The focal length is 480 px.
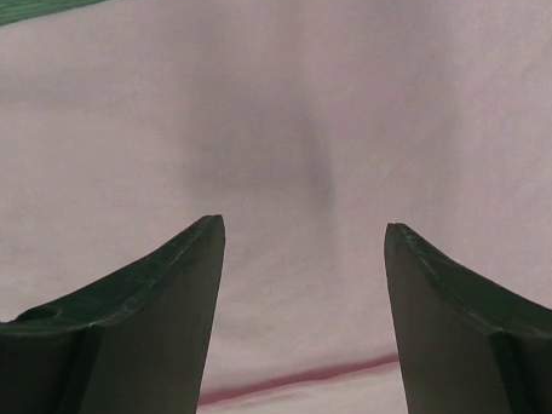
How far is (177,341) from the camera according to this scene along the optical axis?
104 millimetres

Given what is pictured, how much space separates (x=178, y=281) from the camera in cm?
10.4

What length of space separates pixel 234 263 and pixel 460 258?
0.343ft

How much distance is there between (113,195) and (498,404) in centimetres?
19.2

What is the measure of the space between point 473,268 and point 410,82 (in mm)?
90

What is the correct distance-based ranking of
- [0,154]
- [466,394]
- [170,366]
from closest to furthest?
1. [466,394]
2. [170,366]
3. [0,154]

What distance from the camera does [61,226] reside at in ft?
0.741

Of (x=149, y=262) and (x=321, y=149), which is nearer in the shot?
(x=149, y=262)

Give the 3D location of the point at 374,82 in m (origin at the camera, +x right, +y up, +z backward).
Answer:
(0.043, 0.054, -0.201)

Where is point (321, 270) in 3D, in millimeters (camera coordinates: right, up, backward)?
(21, -29, -221)

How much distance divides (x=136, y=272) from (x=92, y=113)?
0.136 metres

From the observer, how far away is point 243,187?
21.5cm

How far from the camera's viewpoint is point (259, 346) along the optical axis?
231 mm

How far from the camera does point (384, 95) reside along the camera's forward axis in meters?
0.201

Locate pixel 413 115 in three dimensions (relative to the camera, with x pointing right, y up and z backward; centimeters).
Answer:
(6.0, 4.0, -20.2)

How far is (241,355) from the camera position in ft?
0.763

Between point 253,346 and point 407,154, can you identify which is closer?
point 407,154

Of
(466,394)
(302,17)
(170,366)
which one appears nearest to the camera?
(466,394)

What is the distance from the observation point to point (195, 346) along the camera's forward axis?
0.395 feet

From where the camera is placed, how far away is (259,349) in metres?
0.231

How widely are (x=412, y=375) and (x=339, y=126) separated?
121 mm

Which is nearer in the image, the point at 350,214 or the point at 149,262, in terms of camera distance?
the point at 149,262

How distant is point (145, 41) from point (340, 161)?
99 mm
